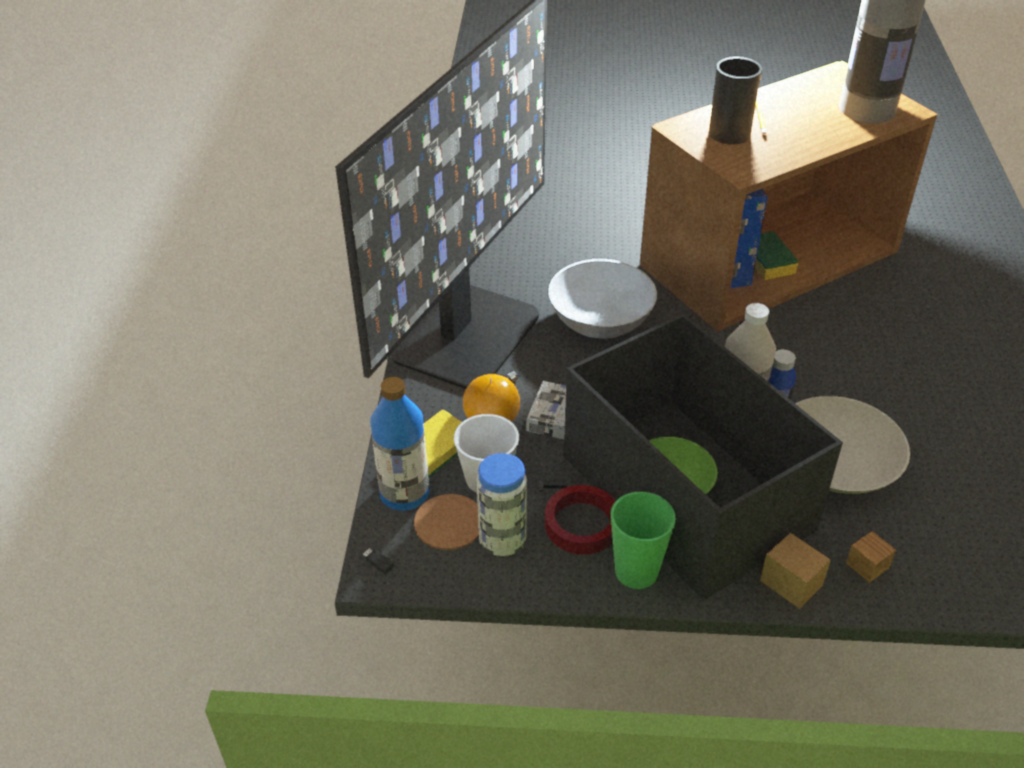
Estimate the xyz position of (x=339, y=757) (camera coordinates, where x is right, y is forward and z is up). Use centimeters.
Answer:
(-15.1, 95.4, -32.6)

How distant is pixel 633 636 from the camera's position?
213.6 cm

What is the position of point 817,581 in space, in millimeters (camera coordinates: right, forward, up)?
(380, 1358, -245)

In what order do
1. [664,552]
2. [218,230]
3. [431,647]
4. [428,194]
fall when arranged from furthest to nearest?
[218,230] > [431,647] > [428,194] > [664,552]

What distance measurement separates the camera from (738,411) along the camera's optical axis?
149.0 centimetres

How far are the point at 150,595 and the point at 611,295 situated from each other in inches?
45.00

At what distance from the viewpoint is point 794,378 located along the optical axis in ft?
5.092

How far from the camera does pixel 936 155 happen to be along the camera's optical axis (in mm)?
2131

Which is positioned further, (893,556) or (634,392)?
(634,392)

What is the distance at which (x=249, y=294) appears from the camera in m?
2.926

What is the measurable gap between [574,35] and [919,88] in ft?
2.523

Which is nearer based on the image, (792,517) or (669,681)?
(792,517)

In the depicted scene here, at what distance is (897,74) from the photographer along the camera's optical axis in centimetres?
164.9

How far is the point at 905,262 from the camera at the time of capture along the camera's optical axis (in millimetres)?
1881

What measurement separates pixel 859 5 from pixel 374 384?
4.867ft

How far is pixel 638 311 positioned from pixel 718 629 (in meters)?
0.583

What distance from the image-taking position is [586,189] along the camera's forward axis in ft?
6.736

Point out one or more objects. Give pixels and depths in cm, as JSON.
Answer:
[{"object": "cube", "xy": [870, 556], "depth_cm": 137.3}, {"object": "box", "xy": [794, 570], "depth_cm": 133.9}]
